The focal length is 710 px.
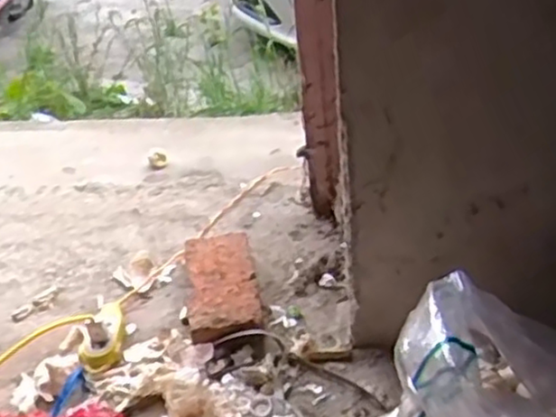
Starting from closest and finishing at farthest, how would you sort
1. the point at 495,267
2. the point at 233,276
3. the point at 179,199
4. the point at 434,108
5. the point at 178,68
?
1. the point at 434,108
2. the point at 495,267
3. the point at 233,276
4. the point at 179,199
5. the point at 178,68

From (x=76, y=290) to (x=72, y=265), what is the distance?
2.67 inches

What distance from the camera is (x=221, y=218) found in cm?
131.3

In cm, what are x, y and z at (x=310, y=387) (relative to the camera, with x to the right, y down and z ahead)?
(4.6, 25.4, 100.7)

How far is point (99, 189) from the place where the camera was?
141.5 cm

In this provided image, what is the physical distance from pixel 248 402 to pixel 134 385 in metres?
0.168

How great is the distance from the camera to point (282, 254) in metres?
1.226

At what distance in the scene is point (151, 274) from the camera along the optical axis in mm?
1201

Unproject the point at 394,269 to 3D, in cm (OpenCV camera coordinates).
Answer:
(15.6, 8.1, 94.4)

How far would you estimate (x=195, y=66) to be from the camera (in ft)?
7.860

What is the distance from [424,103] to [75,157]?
101.8cm

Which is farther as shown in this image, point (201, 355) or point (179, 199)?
point (179, 199)

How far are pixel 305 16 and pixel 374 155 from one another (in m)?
0.326

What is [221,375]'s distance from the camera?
1.018 m

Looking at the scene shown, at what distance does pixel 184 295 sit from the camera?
1.157 m

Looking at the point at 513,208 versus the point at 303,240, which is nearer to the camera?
the point at 513,208

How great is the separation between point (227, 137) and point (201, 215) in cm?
43.8

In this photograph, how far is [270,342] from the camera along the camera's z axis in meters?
1.067

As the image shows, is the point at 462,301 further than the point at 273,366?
No

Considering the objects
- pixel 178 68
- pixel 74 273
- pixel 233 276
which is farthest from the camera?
pixel 178 68

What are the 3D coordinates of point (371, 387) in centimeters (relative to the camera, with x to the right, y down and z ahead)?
(13.1, 25.1, 99.4)

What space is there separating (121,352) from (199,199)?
382mm

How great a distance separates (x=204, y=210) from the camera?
134.4 centimetres
